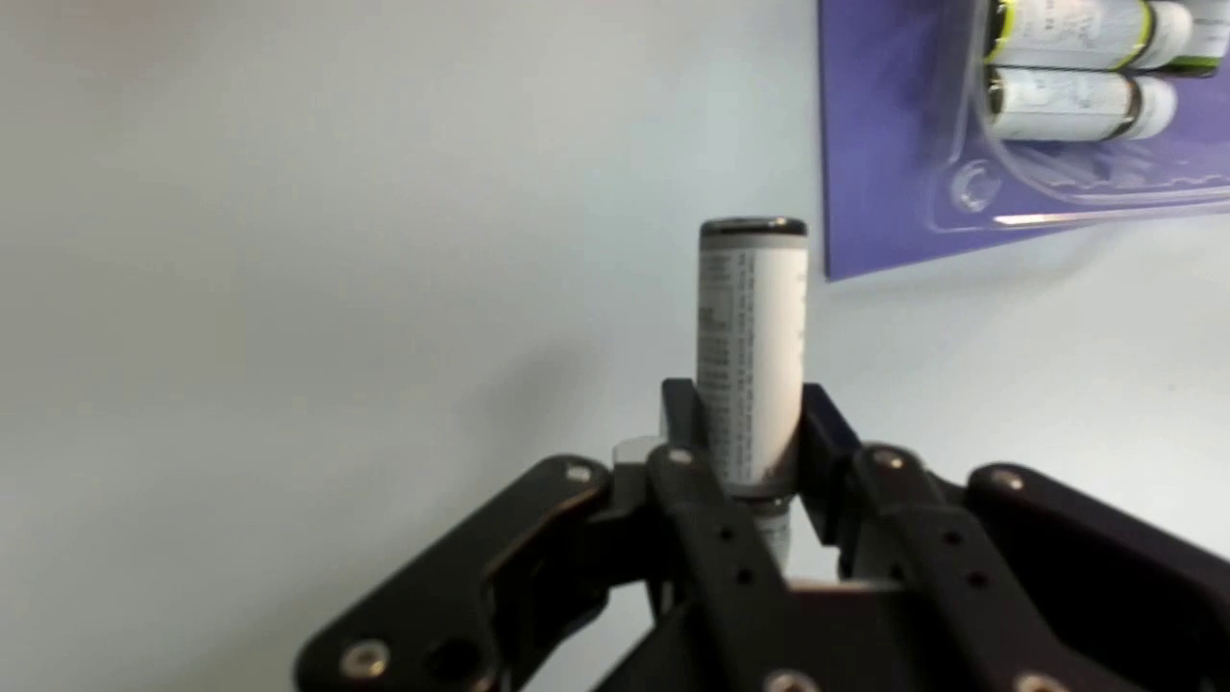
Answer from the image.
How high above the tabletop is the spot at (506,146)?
0.0 centimeters
